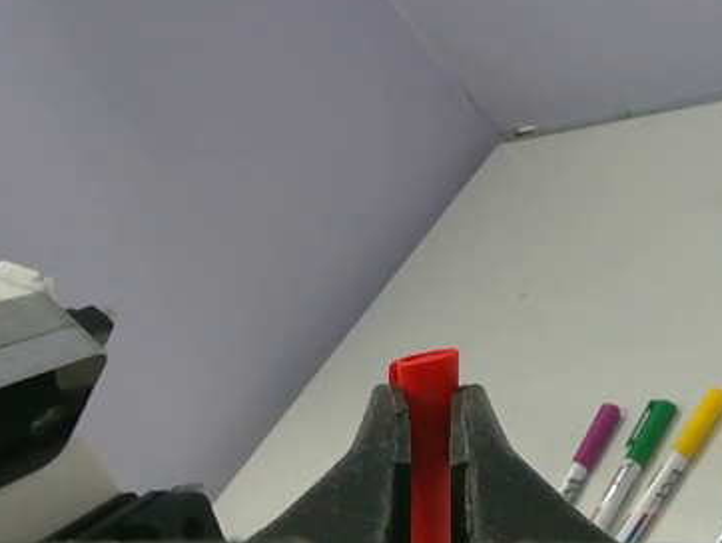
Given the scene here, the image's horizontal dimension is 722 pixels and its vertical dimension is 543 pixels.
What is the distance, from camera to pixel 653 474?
39.7cm

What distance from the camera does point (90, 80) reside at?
73.1cm

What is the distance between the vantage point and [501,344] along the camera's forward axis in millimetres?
590

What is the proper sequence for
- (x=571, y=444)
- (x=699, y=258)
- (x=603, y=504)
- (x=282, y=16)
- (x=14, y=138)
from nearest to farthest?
(x=603, y=504) < (x=571, y=444) < (x=699, y=258) < (x=14, y=138) < (x=282, y=16)

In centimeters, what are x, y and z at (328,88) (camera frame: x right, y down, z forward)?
(-3.2, -18.7, 82.9)

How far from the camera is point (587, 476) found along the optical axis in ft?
1.405

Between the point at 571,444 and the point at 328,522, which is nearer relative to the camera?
the point at 328,522

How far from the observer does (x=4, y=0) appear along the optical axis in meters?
0.702

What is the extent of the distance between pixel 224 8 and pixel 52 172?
0.736 feet

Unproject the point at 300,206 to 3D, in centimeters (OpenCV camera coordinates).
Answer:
(-6.0, -6.5, 81.8)

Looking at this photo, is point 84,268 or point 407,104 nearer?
point 84,268

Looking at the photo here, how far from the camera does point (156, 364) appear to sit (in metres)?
0.759

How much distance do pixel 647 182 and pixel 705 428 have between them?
0.274 meters

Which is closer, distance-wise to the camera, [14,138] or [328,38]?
[14,138]

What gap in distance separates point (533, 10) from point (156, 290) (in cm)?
44.2

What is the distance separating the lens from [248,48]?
2.600ft

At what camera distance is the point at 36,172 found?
2.341 ft

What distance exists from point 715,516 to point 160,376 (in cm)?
54.4

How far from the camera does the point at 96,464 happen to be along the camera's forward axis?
213 millimetres

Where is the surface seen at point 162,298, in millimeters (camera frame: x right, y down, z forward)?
(-185, 27, 760)

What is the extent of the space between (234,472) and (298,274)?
8.23 inches

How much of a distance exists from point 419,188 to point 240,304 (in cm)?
23.9

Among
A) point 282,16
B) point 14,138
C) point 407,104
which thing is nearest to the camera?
point 14,138
